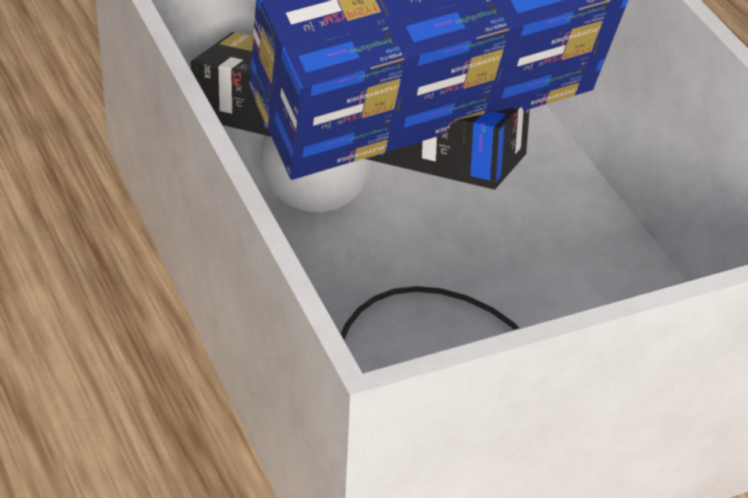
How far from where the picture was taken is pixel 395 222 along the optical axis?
104.7 cm

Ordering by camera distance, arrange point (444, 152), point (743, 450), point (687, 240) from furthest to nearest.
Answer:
point (687, 240)
point (444, 152)
point (743, 450)

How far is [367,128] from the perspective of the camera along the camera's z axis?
88.9 centimetres

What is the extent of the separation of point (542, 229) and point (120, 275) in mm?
263

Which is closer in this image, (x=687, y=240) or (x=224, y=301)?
(x=224, y=301)

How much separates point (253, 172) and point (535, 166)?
0.603ft

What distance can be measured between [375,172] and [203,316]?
188 mm

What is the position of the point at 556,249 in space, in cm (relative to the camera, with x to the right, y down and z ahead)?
(11.3, 0.0, 103.4)

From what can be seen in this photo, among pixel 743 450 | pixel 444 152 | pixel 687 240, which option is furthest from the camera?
pixel 687 240

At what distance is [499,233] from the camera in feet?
3.422

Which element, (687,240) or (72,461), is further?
(687,240)

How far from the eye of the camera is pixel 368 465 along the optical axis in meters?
0.750

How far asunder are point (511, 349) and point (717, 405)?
0.495 ft

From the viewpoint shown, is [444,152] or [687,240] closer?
[444,152]

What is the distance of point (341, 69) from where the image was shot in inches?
32.89

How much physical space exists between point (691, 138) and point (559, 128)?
0.163 metres

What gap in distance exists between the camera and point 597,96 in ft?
3.507

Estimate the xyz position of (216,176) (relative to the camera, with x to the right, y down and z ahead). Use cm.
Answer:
(-7.9, -3.6, 83.8)

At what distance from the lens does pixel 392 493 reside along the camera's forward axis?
30.36 inches

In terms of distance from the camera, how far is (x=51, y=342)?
96.2cm

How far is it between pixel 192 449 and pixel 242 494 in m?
0.042

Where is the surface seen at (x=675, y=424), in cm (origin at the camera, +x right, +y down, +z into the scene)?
(15.0, 8.7, 83.0)

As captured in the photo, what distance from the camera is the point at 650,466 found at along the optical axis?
84.6cm
